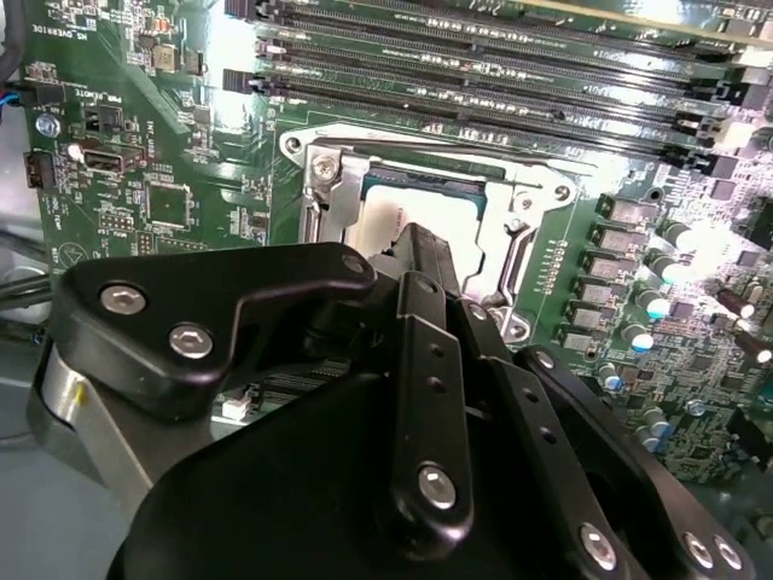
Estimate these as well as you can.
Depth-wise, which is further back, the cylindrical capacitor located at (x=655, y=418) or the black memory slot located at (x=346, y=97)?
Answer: the cylindrical capacitor
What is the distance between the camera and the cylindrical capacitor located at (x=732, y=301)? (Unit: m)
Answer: 0.171 m
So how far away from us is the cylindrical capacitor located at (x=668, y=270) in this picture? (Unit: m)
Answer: 0.166 m
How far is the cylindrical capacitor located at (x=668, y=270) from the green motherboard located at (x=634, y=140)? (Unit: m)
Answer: 0.047 m
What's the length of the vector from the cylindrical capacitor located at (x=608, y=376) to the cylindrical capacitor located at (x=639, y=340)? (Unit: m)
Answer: 0.019 m
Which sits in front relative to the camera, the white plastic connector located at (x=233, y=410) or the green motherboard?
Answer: the green motherboard
